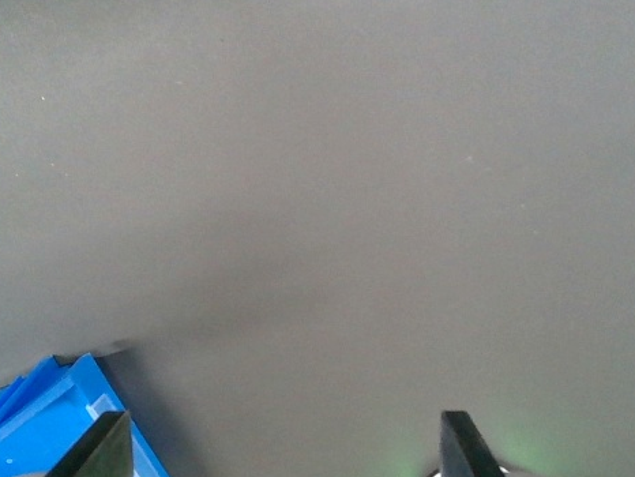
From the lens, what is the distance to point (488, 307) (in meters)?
0.65

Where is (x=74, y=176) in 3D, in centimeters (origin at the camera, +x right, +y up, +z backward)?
(-26.7, 6.8, -57.3)

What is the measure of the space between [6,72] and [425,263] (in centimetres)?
49.7

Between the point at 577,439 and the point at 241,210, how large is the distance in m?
0.56

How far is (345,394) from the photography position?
0.69 metres

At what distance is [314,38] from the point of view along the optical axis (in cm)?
53.0

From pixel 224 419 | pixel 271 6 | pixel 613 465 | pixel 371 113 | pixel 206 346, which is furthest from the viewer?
pixel 613 465

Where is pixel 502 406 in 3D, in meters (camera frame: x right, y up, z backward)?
(0.248, -0.226, -0.706)

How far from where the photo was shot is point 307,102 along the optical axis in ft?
1.81

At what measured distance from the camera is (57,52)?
0.53 m

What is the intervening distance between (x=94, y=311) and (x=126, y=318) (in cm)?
3.8

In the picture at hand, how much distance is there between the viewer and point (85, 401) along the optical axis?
1.942 feet

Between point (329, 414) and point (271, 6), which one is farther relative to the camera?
point (329, 414)

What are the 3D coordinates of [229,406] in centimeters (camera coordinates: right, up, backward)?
(-11.6, -22.3, -69.2)

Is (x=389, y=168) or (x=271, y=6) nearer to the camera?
(x=271, y=6)

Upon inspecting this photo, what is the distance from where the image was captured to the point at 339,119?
22.04 inches

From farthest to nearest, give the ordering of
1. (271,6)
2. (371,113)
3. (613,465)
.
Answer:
(613,465) → (371,113) → (271,6)

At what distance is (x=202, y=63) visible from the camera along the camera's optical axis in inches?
21.05

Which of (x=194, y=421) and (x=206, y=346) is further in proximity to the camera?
(x=194, y=421)

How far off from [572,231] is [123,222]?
0.52 metres

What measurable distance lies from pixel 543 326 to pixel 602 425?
19.5 centimetres

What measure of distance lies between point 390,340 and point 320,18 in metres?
0.38

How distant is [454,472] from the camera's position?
0.435ft
